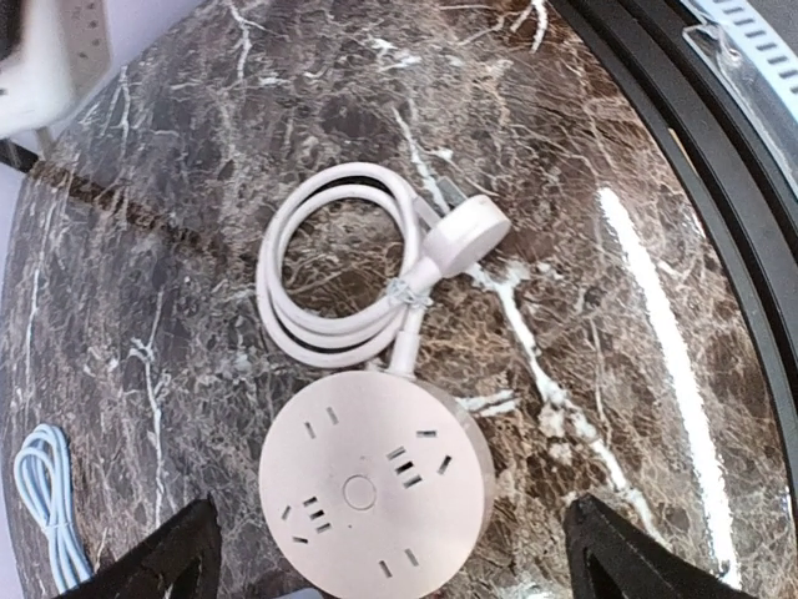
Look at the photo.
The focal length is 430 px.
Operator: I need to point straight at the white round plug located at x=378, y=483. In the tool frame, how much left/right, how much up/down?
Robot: 0.3 inches left, 1.6 inches down
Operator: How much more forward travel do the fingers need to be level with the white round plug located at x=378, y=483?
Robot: 2.0 inches
